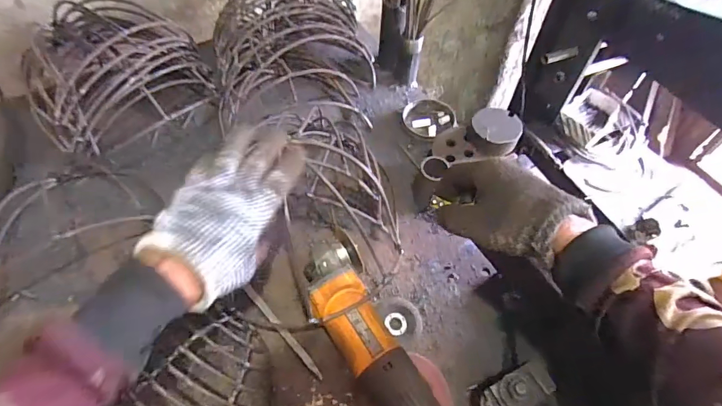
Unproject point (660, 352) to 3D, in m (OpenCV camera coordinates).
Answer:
(0.203, 0.101, 0.290)

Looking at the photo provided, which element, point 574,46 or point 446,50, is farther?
point 446,50

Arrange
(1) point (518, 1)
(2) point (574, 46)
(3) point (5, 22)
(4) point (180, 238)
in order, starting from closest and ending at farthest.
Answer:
1. (4) point (180, 238)
2. (3) point (5, 22)
3. (2) point (574, 46)
4. (1) point (518, 1)

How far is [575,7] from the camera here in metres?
1.033

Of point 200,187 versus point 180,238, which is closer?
point 180,238

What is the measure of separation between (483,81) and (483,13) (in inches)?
11.68

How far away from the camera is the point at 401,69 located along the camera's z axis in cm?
74.6

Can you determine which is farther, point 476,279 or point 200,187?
point 476,279

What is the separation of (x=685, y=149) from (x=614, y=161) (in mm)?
738

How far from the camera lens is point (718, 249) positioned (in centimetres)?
109.6

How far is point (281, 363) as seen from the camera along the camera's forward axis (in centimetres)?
51.6

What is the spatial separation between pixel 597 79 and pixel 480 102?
385mm

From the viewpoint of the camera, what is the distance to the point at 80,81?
54.2 cm

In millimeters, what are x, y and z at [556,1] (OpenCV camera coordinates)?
(533, -548, 1111)

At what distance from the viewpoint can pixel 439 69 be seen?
4.265ft

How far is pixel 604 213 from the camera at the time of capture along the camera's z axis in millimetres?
1188

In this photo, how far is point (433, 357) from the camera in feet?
1.718

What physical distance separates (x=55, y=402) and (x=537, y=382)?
41.8 centimetres

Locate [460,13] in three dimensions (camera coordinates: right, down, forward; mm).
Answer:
(287, -544, 1172)

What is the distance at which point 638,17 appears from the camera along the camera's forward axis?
0.875 metres

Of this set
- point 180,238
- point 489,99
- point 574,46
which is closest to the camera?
point 180,238

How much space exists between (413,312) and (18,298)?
1.678ft

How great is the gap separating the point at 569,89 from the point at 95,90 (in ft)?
3.647
